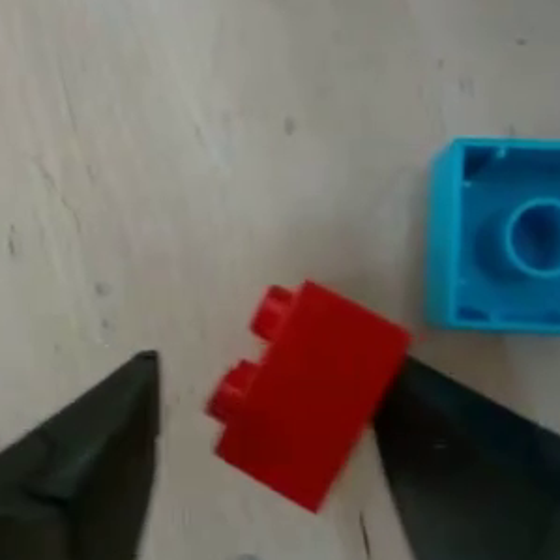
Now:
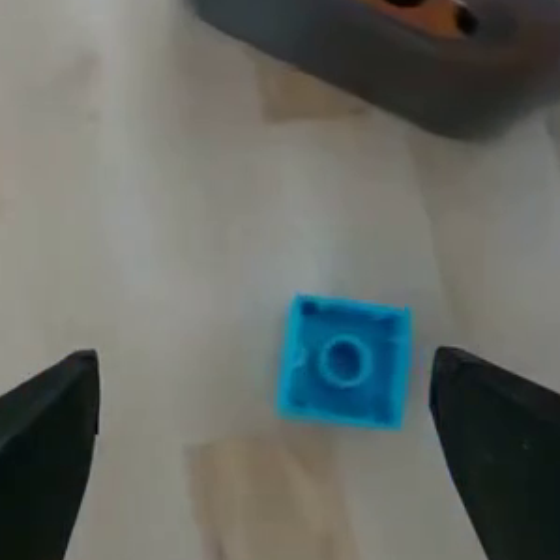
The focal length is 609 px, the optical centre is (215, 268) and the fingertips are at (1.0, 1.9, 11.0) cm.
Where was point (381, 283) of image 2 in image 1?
out of view
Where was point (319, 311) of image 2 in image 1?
[493, 165]
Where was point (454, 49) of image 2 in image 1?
out of view
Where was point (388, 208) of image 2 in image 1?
out of view
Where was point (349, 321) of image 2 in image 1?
[537, 176]
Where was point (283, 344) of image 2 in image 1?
[433, 225]
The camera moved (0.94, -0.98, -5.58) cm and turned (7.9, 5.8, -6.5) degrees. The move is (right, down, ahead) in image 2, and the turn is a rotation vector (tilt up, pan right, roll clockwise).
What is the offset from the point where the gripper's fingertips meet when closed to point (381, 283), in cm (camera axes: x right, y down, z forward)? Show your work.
Match in image 1: out of view, so can't triangulate
Depth by eye ≈ 18.5 cm
Right of the camera = (x - centre x) · depth / focal length = (381 - 215) · 18.5 / 609 = 5.0 cm
Down from the camera = (y - centre y) · depth / focal length = (283 - 268) · 18.5 / 609 = 0.5 cm
Offset = (right, down, depth) - fingertips = (5.0, 0.5, 18.5) - (1.0, 1.9, 11.0) = (4.0, -1.4, 7.5) cm
Would closing now pinch that exact spot? no
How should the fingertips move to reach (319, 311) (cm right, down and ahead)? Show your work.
Match in image 1: (493, 165)
Lens distortion: small
Without the rotation = (493, 165) rotated by (-7.9, -5.8, 6.5) degrees = (424, 279)
Shift in x = 424 - 319 = 105 px
Pixels from centre = 424 - 215 = 209 px
Depth = (focal length · move right - pixels from centre · move ahead) / shift = (609 · 0.94 - 209 · (-5.58)) / 105 = (572.46 - (-1166.22)) / 105 = 1738.68 / 105 = 16.6 cm
Right of the camera = (x - centre x) · depth / focal length = (319 - 215) · 16.6 / 609 = 2.8 cm
Down from the camera = (y - centre y) · depth / focal length = (311 - 268) · 16.6 / 609 = 1.2 cm
Offset = (right, down, depth) - fingertips = (2.8, 1.2, 16.6) - (1.0, 1.9, 11.0) = (1.8, -0.7, 5.6) cm
Would closing now pinch that exact spot? no
